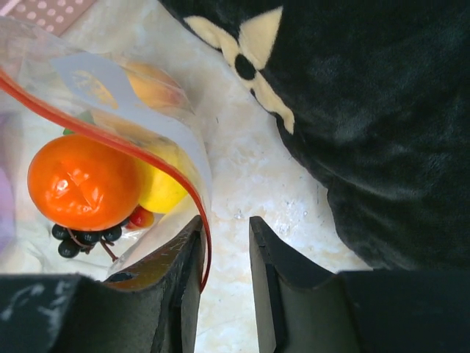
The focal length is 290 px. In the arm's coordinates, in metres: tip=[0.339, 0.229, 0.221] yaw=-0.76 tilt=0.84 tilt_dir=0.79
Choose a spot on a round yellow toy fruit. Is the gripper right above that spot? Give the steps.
Round yellow toy fruit: at (162, 193)
Where the gripper would land: (225, 190)
Error right in the image ≈ -0.056 m
Error up in the image ≈ 0.004 m
Image right, in the arm's axes = (cos(yaw), sin(yaw)) = (cos(-0.76), sin(-0.76)) = (0.725, -0.689)
Image up, in the arm's axes = (-sin(yaw), cos(yaw)) = (0.689, 0.725)
Move = error right · image right + error up · image up = -0.056 · (0.725, -0.689) + 0.004 · (0.689, 0.725) = (-0.038, 0.041) m
Goal = tip + move = (0.339, 0.229) + (-0.038, 0.041) = (0.301, 0.270) m
Distance to move = √((-0.038)² + 0.041²) = 0.056 m
Lined up (within 0.02 m)? 0.056 ≥ 0.02, so no
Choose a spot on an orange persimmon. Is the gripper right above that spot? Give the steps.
Orange persimmon: at (84, 183)
Where the gripper would land: (225, 190)
Error right in the image ≈ -0.104 m
Error up in the image ≈ 0.014 m
Image right, in the arm's axes = (cos(yaw), sin(yaw)) = (cos(-0.76), sin(-0.76)) = (0.725, -0.689)
Image up, in the arm's axes = (-sin(yaw), cos(yaw)) = (0.689, 0.725)
Move = error right · image right + error up · image up = -0.104 · (0.725, -0.689) + 0.014 · (0.689, 0.725) = (-0.066, 0.082) m
Goal = tip + move = (0.339, 0.229) + (-0.066, 0.082) = (0.273, 0.311) m
Distance to move = √((-0.066)² + 0.082²) = 0.105 m
Lined up (within 0.02 m)? 0.105 ≥ 0.02, so no
